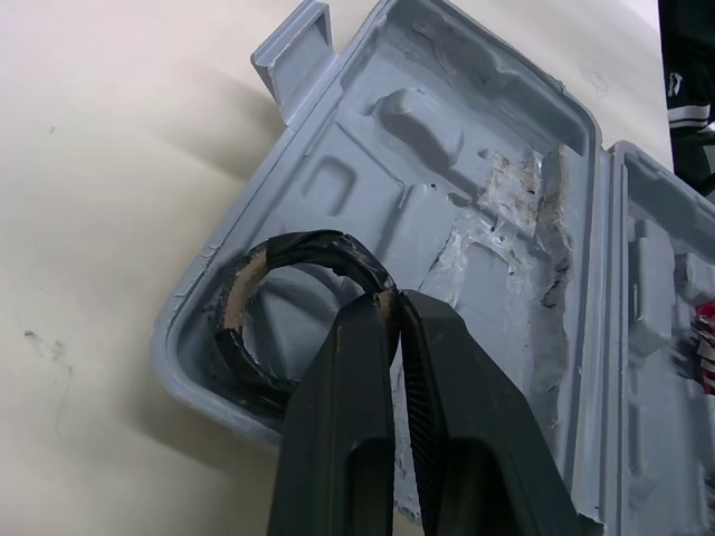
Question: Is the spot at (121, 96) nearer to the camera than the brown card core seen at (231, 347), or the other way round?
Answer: The brown card core seen at (231, 347)

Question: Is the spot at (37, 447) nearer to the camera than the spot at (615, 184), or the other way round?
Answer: The spot at (37, 447)

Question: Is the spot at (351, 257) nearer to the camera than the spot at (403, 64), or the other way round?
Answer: The spot at (351, 257)

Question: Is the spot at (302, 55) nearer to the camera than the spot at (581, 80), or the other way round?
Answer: The spot at (302, 55)

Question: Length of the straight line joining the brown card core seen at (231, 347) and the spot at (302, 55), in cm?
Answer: About 9 centimetres

